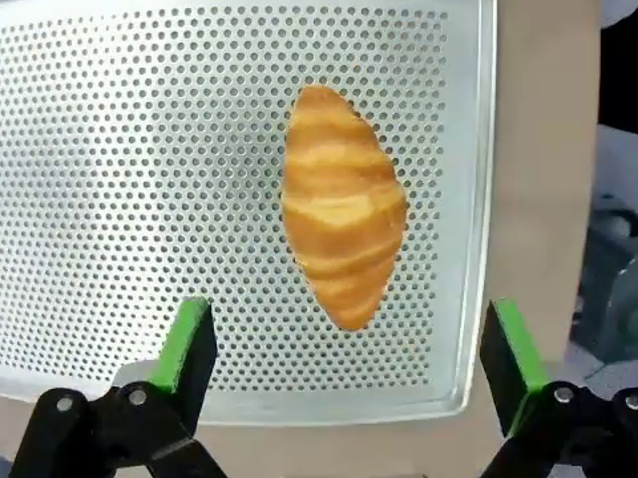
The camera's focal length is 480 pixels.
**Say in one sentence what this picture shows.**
It shows a croissant on a perforated metal-looking tray, seen from above between the two fingers of a gripper.

**Give me the depth of the croissant at [344, 205]. A rough figure will do.**
The distance between the lens and the croissant at [344, 205] is 25 cm.

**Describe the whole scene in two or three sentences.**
A golden-brown croissant, real or a toy, lies on a silvery tray dotted with small holes. The tray rests on a tan surface, with some blurry grey and dark things off to the right. Two black gripper fingers with bright green pads reach in from the bottom corners.

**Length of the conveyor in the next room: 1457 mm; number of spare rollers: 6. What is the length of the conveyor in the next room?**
The conveyor in the next room is 1457 mm long.

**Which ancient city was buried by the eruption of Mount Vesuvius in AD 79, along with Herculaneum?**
Pompeii

**How wide is the croissant at [344, 205] from the gripper's point of view? A rough figure will do.**
The width of the croissant at [344, 205] is 7 cm.

